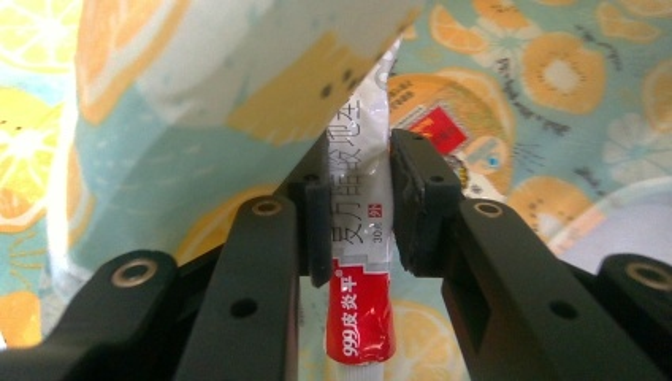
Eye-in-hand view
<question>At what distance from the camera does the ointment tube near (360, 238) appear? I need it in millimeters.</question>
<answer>The z-distance from the camera to the ointment tube near (360, 238) is 93 millimeters.</answer>
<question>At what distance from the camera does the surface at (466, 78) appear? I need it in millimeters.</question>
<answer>The z-distance from the camera to the surface at (466, 78) is 169 millimeters.</answer>
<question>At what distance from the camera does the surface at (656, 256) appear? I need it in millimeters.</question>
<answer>The z-distance from the camera to the surface at (656, 256) is 157 millimeters.</answer>
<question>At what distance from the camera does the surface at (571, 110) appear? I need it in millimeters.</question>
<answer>The z-distance from the camera to the surface at (571, 110) is 170 millimeters.</answer>
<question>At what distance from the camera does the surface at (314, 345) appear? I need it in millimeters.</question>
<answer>The z-distance from the camera to the surface at (314, 345) is 130 millimeters.</answer>
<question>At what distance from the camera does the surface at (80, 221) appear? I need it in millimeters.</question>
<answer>The z-distance from the camera to the surface at (80, 221) is 81 millimeters.</answer>
